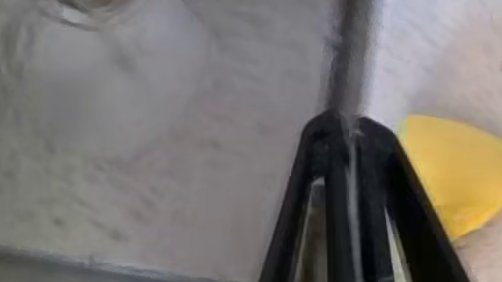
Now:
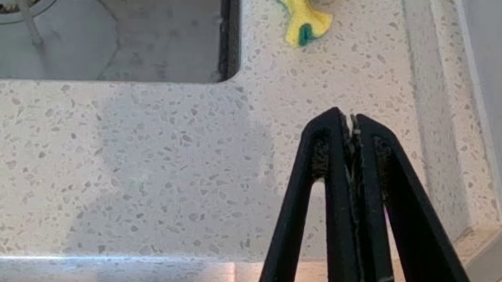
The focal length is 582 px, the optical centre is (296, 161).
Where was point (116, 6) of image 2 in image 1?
[208, 18]
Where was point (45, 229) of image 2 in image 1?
out of view
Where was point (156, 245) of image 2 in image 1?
out of view
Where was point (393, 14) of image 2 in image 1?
out of view
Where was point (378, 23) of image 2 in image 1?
out of view
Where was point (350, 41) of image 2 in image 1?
out of view
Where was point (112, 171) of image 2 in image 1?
out of view
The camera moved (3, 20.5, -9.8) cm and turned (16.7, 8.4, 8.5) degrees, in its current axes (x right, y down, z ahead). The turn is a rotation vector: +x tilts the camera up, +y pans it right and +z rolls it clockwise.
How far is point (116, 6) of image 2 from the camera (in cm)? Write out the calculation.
Match in image 1: (208, 18)
Lens distortion: small
Corrected for the turn = (208, 18) rotated by (-16.7, -8.4, -8.5) degrees = (113, 209)
Disparity in y = 209 - 6 = 203 px
Pixels from centre = 209 - 161 = 48 px
Depth = (focal length × move down - pixels from centre × move ahead) / disparity = (582 × 20.5 - 48 × (-9.8)) / 203 = (11931 - (-470.4)) / 203 = 12401.4 / 203 = 61.1 cm
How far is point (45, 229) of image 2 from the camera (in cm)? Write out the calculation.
Match in image 1: out of view, so can't triangulate
Depth by eye ≈ 27.0 cm
